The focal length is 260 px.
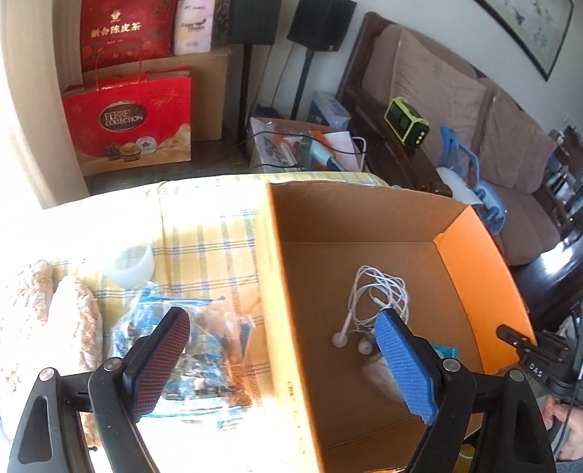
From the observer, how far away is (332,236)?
0.315 m

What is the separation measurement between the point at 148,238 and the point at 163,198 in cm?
6.3

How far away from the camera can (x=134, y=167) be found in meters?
0.562

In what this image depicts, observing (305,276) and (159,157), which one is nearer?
(305,276)

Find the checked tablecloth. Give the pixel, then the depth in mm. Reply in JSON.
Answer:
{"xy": [208, 243], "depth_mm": 285}

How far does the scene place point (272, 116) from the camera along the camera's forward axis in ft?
2.861

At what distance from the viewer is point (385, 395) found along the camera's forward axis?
0.715ft

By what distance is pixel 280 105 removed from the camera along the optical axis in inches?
38.60

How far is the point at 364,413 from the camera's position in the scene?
8.00 inches

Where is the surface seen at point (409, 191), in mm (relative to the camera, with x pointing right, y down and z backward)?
(140, -53, -283)

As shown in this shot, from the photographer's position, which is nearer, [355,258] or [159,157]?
[355,258]

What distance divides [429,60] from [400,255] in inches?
34.44

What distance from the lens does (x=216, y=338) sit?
0.643ft

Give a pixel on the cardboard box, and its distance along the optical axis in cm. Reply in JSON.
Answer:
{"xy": [368, 432], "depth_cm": 19.0}

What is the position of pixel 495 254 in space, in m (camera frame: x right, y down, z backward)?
(0.270, 0.022, -0.265)

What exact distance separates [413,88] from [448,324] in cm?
82.4

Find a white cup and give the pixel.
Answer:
(131, 259)

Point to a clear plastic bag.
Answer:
[195, 348]

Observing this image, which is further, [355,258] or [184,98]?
[184,98]

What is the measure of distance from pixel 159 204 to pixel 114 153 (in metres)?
0.366

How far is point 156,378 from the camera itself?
0.069 metres
